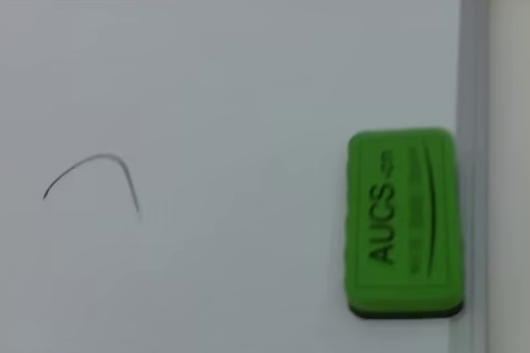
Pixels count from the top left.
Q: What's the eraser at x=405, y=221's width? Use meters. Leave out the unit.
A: 0.059
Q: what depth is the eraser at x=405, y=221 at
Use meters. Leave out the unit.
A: 0.433
